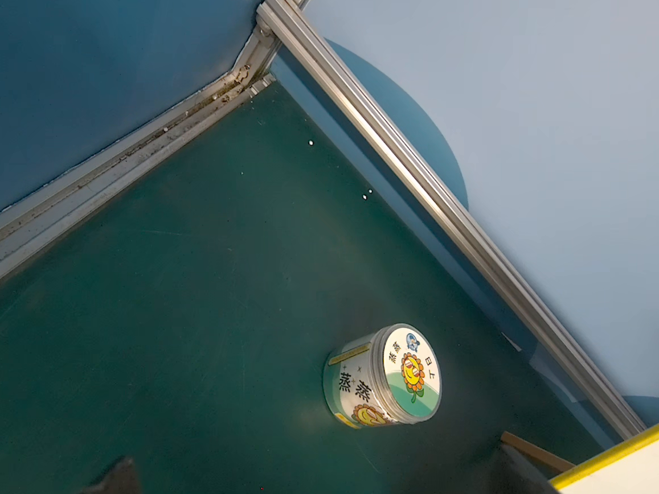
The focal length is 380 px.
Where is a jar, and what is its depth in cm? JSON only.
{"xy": [384, 377], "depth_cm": 32.7}
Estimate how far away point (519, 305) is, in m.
0.552
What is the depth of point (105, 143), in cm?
38.8
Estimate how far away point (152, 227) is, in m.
0.346
